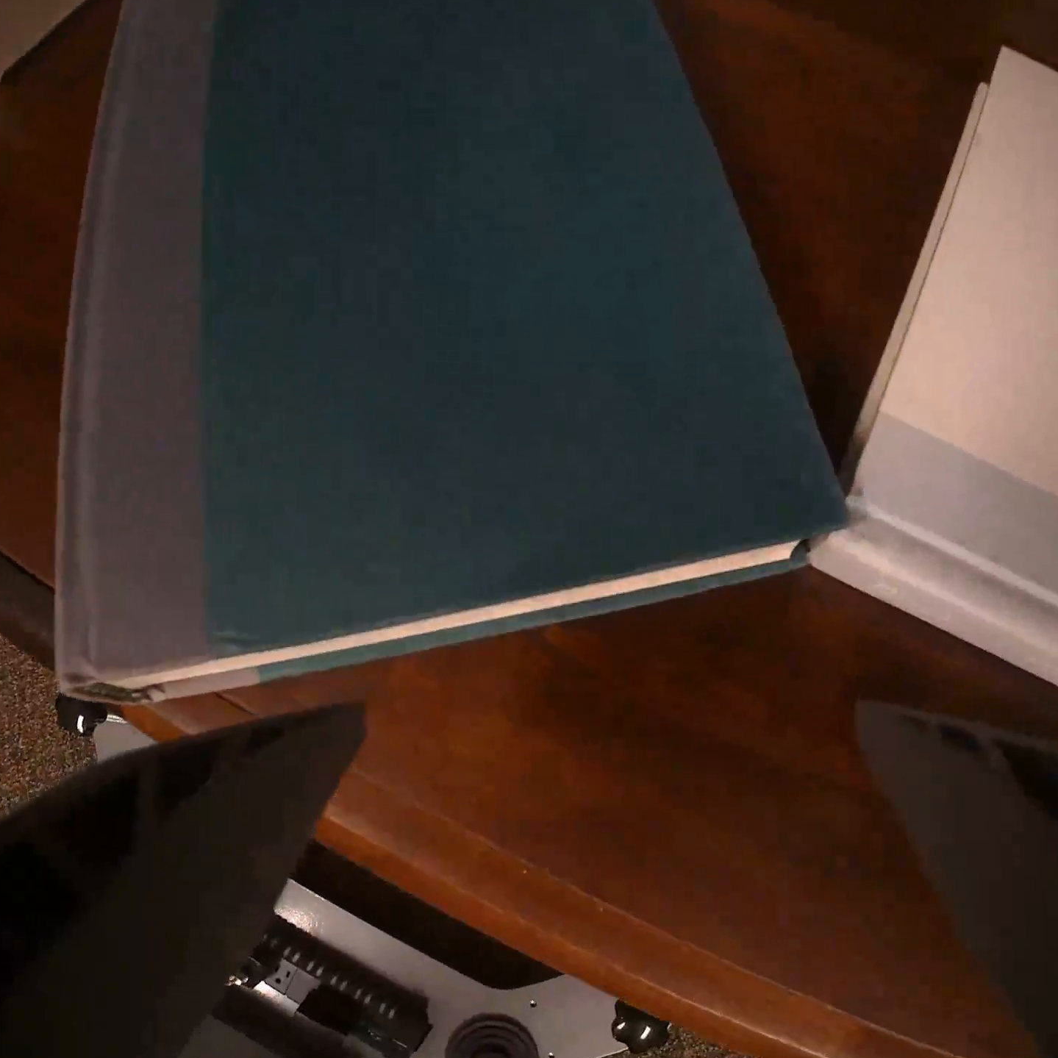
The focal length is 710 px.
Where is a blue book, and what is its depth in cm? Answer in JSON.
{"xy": [431, 362], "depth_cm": 14.9}
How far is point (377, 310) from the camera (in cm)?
15.2
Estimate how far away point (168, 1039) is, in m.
0.06
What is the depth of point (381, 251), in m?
0.16
